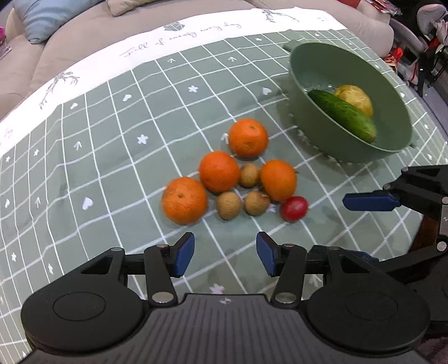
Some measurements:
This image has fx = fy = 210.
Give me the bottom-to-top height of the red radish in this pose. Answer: 0.7 in
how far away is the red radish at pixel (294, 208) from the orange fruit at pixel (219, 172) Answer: 3.4 in
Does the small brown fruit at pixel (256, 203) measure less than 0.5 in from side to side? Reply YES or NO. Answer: NO
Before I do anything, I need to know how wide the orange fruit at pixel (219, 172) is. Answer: 1.6 in
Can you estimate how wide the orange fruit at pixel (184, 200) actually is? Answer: 1.7 in
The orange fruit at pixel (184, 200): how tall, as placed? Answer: 1.4 in
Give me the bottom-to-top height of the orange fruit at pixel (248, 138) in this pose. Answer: 1.4 in
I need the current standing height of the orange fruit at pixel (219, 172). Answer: 1.4 in
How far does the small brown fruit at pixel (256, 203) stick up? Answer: 0.8 in
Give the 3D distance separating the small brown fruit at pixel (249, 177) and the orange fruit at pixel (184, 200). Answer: 2.8 in
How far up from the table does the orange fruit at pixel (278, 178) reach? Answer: 1.4 in
